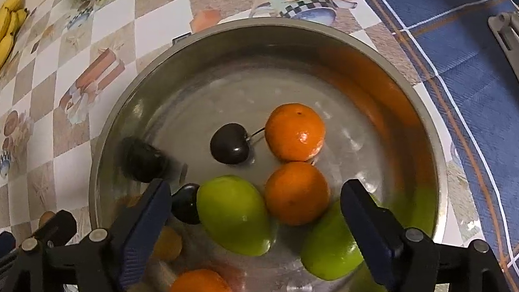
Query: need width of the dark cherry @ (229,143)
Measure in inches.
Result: 1.1 in
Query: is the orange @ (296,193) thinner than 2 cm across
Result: No
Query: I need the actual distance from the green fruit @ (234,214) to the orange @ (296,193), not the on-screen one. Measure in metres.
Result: 0.036 m
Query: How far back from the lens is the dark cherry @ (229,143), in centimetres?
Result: 16.5 cm
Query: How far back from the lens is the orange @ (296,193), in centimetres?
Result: 13.3 cm
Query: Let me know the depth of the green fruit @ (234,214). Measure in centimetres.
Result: 13.4 cm
